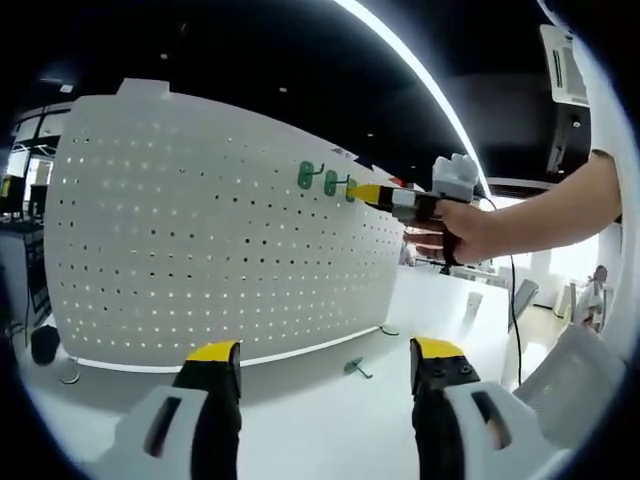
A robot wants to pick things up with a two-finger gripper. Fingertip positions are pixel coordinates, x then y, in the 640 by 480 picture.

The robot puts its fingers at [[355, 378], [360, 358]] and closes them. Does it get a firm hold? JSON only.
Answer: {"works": false, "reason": "slips"}

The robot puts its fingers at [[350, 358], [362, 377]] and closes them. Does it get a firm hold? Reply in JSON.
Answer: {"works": true}

